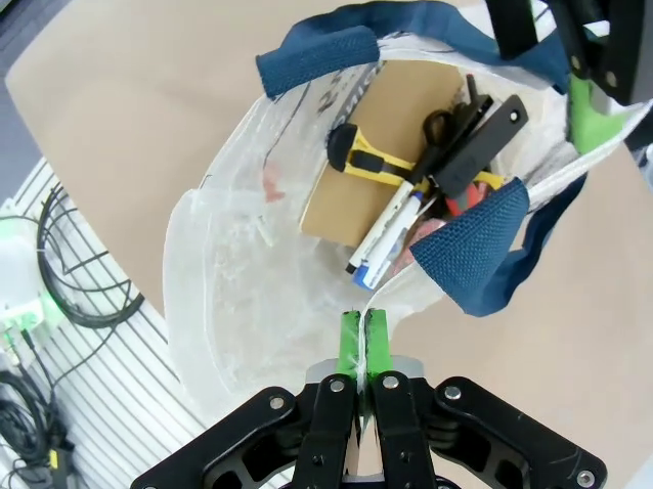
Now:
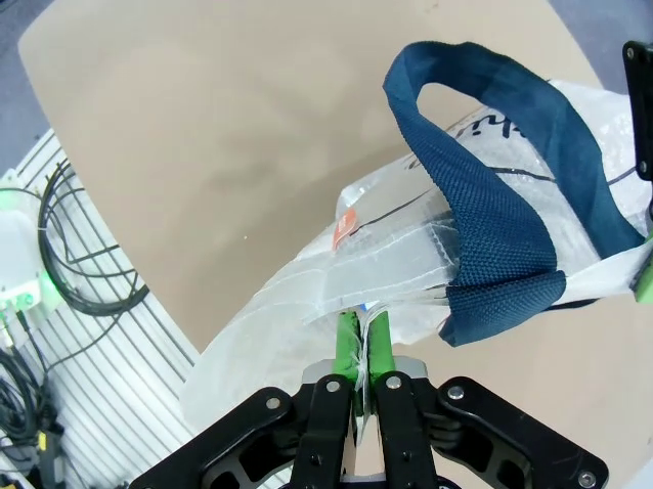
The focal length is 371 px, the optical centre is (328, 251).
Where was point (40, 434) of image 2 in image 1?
[51, 452]
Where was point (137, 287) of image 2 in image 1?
[132, 296]
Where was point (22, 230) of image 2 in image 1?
[21, 253]
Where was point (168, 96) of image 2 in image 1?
[140, 107]
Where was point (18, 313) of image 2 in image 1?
[23, 332]
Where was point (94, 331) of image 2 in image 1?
[94, 342]
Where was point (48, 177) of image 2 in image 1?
[43, 202]
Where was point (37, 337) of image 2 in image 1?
[42, 355]
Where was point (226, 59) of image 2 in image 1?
[189, 68]
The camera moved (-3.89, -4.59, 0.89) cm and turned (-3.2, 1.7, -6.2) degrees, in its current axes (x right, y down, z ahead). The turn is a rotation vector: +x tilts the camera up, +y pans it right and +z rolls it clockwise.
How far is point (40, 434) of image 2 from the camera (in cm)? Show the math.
Same point in image 1: (51, 452)
Lens distortion: too large to triangulate
Depth by eye ≈ 47.4 cm
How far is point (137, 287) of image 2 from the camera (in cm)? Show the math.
Same point in image 1: (132, 296)
Lens distortion: too large to triangulate
Depth by eye ≈ 50.3 cm
